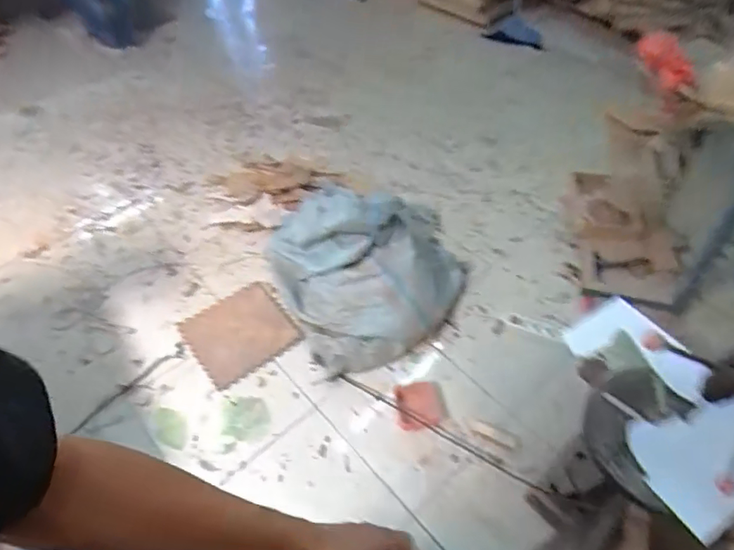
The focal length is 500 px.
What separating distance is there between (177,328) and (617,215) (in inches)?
59.01

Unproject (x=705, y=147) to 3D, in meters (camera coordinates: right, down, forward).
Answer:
(0.941, -0.353, 1.376)

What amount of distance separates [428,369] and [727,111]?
1.016 m

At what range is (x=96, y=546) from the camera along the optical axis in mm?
396

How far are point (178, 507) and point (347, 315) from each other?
1.087m

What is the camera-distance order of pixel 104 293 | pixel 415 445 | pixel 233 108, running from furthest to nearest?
pixel 233 108 → pixel 104 293 → pixel 415 445

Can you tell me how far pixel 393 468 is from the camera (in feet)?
4.329

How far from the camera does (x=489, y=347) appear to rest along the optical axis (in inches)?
62.88

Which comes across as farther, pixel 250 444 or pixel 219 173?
pixel 219 173

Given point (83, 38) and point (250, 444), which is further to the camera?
point (83, 38)

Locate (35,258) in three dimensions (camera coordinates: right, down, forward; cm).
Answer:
(-113.1, -5.5, 168.9)

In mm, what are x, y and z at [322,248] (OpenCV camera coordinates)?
(-136, -81, 1530)

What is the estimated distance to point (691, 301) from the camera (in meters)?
1.471

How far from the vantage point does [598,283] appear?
1.718 m

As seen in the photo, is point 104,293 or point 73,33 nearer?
point 104,293

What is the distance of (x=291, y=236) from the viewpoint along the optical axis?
1564 mm

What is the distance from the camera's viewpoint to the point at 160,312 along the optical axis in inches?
63.32

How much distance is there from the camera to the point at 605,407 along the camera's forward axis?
976mm

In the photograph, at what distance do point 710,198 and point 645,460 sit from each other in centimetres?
98.4

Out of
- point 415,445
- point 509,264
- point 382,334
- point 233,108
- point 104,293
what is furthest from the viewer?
point 233,108

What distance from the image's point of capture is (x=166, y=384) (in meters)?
1.466

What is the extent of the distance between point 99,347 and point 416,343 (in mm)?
992

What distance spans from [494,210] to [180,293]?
1.180 meters
